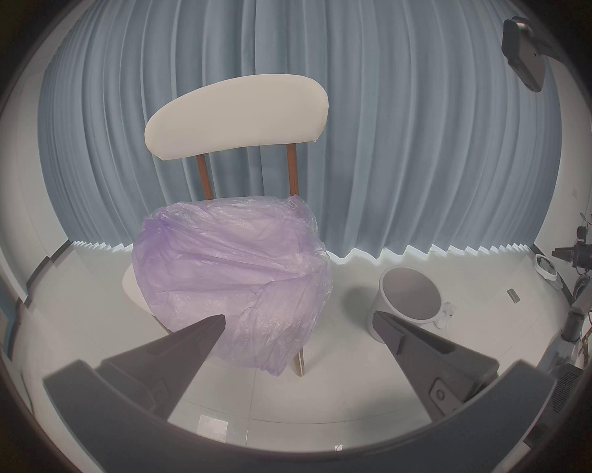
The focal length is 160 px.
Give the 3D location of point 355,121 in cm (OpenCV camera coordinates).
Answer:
(22.8, -44.2, 50.0)

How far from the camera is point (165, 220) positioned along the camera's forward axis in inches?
10.59

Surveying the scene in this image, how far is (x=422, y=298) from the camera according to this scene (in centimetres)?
47.0

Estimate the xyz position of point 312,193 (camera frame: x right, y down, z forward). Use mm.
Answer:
(71, -184, 660)

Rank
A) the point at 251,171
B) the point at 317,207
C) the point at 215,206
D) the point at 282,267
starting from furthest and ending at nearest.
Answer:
the point at 317,207
the point at 251,171
the point at 215,206
the point at 282,267

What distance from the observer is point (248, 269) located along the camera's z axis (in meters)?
0.23

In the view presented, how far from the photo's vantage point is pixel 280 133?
348mm

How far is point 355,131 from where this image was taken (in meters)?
0.52

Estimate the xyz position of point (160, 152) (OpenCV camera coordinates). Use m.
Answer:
(-0.367, -0.229, 0.315)

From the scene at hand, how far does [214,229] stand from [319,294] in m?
0.23

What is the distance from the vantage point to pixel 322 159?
0.65 meters

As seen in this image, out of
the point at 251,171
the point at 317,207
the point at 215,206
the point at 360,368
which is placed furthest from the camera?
the point at 317,207

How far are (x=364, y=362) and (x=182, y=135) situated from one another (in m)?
0.90

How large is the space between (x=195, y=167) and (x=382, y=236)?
968 mm

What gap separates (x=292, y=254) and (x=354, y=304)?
0.55 meters

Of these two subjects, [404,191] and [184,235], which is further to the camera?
[404,191]

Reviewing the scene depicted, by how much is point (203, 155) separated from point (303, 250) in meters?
0.45

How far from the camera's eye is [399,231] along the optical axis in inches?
31.50

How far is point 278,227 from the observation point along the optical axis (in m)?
0.34

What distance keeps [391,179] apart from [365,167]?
5.10 inches

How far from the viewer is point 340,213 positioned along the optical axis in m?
0.76

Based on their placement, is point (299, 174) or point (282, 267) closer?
point (282, 267)

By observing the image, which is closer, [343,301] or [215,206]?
[215,206]
